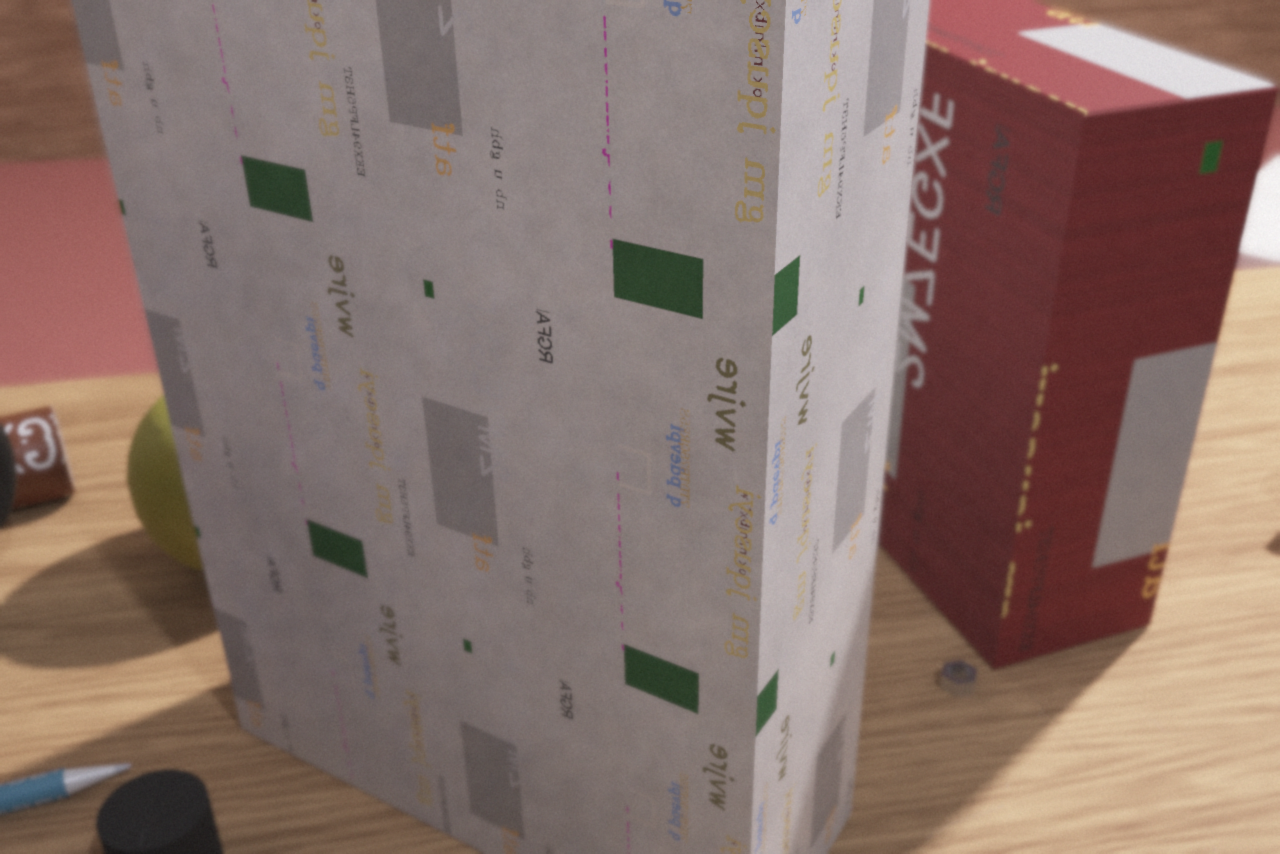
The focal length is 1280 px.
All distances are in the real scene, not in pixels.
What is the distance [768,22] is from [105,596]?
1.058 feet

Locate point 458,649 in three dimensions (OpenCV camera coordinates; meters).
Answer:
(-0.041, 0.050, 0.289)

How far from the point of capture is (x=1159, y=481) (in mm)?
363

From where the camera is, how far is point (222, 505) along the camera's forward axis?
31.4 centimetres

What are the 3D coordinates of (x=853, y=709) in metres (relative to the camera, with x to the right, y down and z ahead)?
(0.051, 0.068, 0.307)

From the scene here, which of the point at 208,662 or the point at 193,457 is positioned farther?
the point at 208,662

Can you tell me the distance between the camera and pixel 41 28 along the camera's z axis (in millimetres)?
2834

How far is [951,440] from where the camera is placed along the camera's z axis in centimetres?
37.5

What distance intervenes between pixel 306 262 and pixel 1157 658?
273 mm

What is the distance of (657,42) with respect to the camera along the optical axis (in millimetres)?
192

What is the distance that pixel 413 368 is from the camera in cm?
25.4

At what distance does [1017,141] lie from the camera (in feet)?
1.04

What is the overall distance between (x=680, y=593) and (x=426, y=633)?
7.7 cm

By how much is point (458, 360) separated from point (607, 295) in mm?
41

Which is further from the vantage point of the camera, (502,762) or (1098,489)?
(1098,489)

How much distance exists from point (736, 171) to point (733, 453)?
0.165 ft

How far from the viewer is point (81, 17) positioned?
0.26 metres

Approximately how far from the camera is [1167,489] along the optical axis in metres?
0.37

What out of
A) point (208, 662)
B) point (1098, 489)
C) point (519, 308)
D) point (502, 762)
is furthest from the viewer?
point (208, 662)

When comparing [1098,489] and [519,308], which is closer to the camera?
[519,308]

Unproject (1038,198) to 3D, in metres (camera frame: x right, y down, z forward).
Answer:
(0.098, -0.056, 0.315)

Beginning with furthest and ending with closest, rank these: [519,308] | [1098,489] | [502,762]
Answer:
[1098,489]
[502,762]
[519,308]

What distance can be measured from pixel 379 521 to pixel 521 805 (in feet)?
0.25
